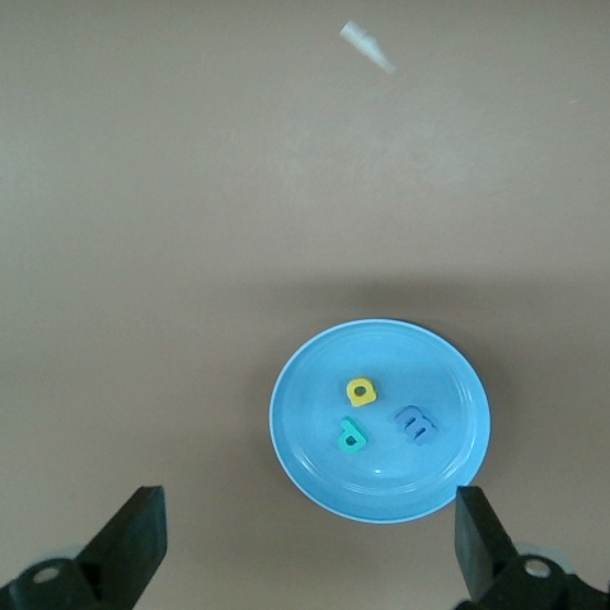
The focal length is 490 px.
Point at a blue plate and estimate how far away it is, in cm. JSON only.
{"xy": [388, 460], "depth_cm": 46.9}
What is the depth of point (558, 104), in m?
0.403
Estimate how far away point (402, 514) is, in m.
0.461
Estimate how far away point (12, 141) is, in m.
0.452
